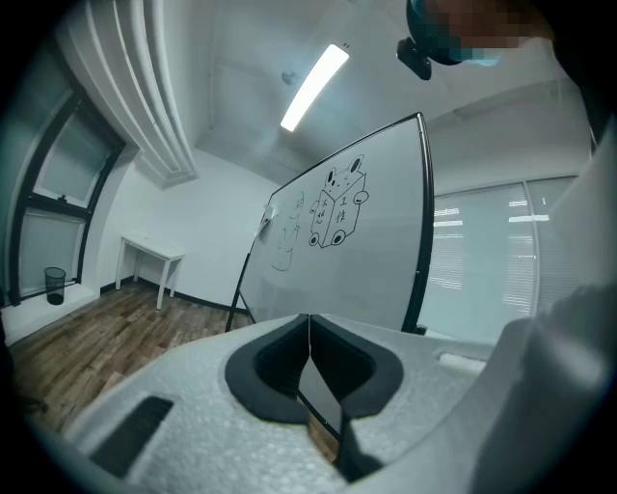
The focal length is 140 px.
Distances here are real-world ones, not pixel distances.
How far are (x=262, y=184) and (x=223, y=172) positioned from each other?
77.0 cm

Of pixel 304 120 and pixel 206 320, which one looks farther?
pixel 304 120

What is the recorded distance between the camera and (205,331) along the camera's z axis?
145.8 centimetres

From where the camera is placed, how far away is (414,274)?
22.5cm

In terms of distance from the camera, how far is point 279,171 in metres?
2.767

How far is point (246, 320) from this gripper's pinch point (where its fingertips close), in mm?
2689

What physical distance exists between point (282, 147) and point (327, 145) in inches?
38.01

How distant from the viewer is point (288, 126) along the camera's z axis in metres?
1.674

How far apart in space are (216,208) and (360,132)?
9.141ft

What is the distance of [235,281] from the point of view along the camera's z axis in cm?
238.0

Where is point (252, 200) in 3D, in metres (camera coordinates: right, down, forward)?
(-1.043, -0.814, 2.516)

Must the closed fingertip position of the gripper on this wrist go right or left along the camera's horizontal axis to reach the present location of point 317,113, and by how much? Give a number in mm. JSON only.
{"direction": "right", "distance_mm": 131}

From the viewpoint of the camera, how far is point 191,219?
2.046 metres

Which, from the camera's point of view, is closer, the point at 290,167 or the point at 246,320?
the point at 246,320

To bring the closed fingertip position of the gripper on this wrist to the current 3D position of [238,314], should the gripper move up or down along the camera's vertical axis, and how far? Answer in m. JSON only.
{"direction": "down", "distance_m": 1.213}

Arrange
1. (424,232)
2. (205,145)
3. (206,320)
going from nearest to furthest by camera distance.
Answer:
(424,232) → (206,320) → (205,145)

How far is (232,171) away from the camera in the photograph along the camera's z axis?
2.348 m

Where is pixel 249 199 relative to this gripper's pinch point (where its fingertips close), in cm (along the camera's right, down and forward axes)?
(-110.0, -88.2, 238.4)

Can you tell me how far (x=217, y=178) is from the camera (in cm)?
222.7

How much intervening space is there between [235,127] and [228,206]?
1731 millimetres

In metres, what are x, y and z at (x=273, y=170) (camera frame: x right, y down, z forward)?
(-0.718, -1.494, 2.707)

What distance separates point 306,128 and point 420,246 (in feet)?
9.727

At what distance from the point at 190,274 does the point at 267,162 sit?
2.523m

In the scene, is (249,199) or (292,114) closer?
(292,114)

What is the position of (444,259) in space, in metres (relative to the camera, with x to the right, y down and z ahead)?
(1.469, 0.157, 1.240)

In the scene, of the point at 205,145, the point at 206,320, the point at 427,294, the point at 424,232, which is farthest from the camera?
the point at 205,145

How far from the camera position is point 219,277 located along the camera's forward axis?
225.7 centimetres
